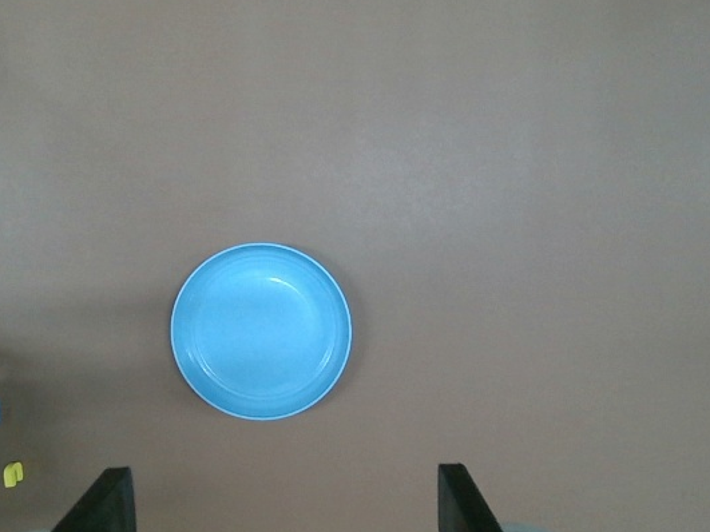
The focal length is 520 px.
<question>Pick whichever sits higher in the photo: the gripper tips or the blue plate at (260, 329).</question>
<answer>the blue plate at (260, 329)</answer>
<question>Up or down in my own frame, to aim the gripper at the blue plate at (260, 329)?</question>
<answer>down</answer>
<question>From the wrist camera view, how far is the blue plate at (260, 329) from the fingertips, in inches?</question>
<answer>16.7 in</answer>
